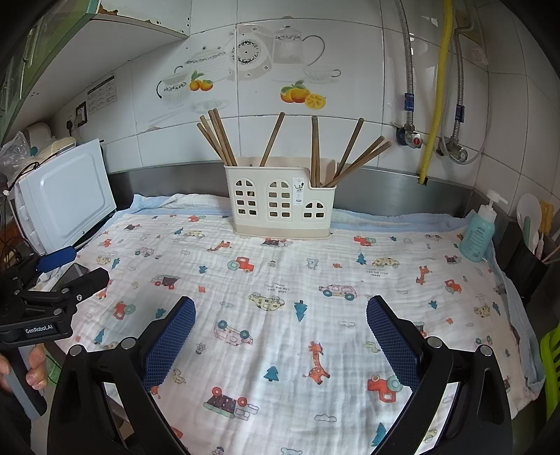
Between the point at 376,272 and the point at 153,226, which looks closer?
the point at 376,272

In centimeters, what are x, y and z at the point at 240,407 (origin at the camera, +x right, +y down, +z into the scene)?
(-3.9, 17.4, 16.9)

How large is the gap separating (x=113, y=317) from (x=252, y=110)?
0.495m

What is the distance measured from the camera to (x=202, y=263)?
0.357m

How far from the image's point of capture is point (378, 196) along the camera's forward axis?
18.55 inches

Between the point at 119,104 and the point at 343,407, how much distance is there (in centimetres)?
84.4

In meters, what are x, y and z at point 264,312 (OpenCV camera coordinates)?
(-0.020, 0.099, 0.275)

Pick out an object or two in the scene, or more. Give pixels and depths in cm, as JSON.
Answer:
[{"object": "patterned cloth", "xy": [280, 298], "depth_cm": 29.5}]

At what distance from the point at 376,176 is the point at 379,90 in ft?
0.679

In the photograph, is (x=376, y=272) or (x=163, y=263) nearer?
(x=376, y=272)

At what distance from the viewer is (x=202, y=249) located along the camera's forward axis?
14.93 inches

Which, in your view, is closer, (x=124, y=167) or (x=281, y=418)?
(x=281, y=418)

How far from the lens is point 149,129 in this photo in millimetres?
472

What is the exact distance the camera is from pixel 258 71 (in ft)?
1.220

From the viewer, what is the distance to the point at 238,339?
0.240 m

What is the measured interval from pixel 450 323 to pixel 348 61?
530 millimetres

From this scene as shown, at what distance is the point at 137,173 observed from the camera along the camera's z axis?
53.2 centimetres

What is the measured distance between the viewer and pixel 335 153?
0.460 m
